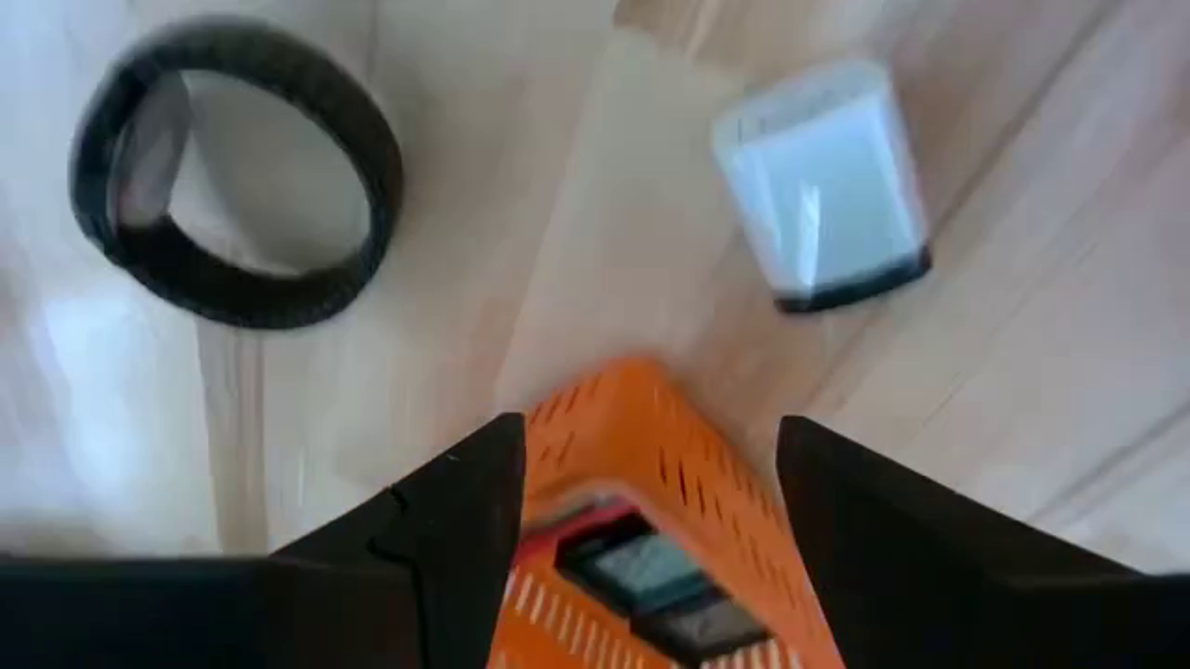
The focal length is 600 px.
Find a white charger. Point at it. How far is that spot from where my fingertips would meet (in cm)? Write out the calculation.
Where the fingertips would meet: pixel (652, 439), depth ≈ 10.9 cm
White charger: pixel (811, 145), depth ≈ 9.7 cm
Forward = object depth - fingertip depth = 9.7 - 10.9 = -1.2 cm
Right of the fingertips ≈ 2.5 cm
Down from the fingertips ≈ -4.9 cm
Distance = sqrt(forward^2 + right^2 + down^2) = sqrt((-1.2)^2 + 2.5^2 + (-4.9)^2) = 5.6 cm
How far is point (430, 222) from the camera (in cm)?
14.1
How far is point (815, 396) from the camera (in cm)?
15.5
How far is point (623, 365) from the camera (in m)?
0.15
